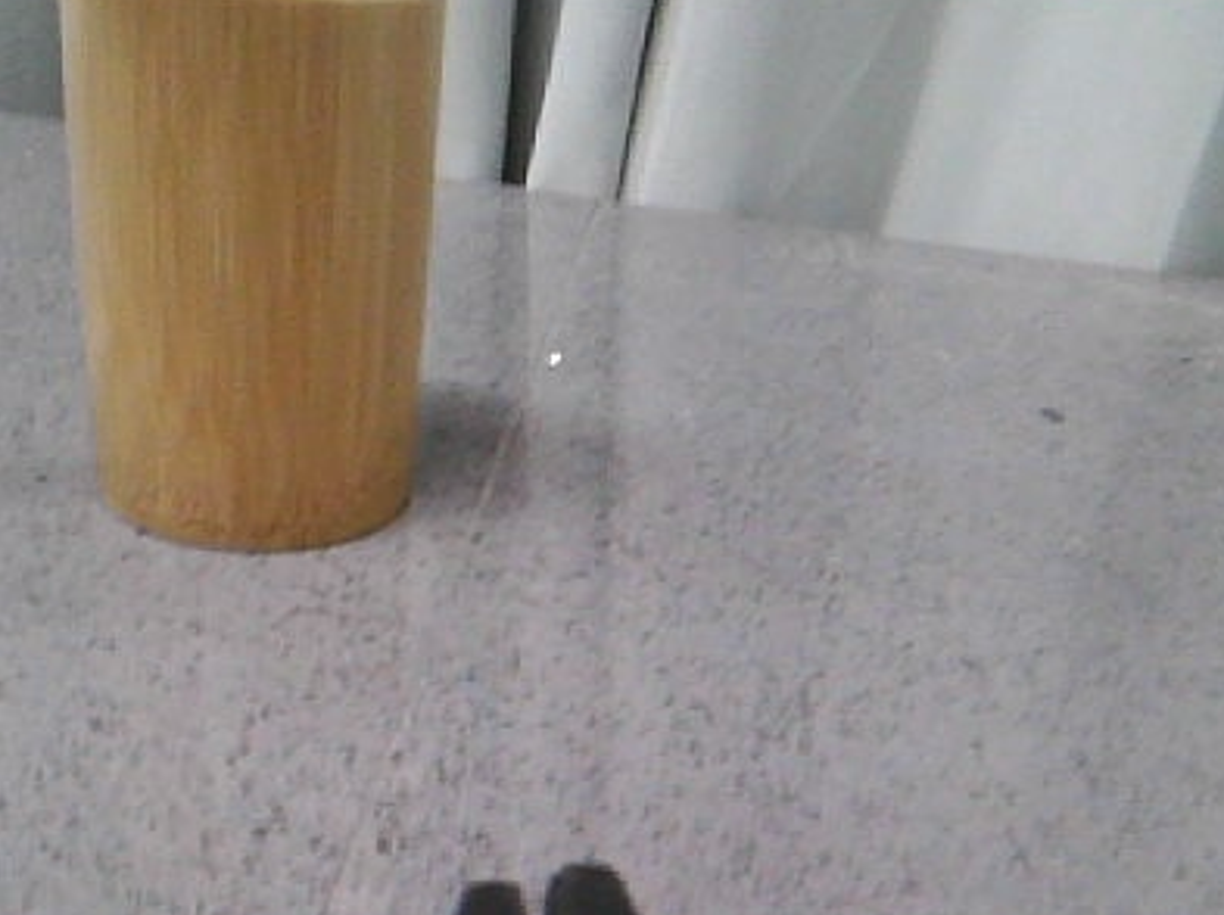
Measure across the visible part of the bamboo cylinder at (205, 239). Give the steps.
Real size ≈ 7.7 cm
Edge pixels: (76, 239), (428, 239)
Size in the image = 428 − 76 = 352 px
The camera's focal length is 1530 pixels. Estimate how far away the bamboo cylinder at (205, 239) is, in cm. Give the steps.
Distance = focal length × real size ÷ size in the image = 1530 × 7.7 ÷ 352 = 33.5 cm
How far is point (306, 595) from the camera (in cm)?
34.4
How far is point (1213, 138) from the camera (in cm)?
61.9
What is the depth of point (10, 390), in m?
0.427
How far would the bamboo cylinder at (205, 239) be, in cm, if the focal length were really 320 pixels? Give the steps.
Distance = focal length × real size ÷ size in the image = 320 × 7.7 ÷ 352 = 7.0 cm
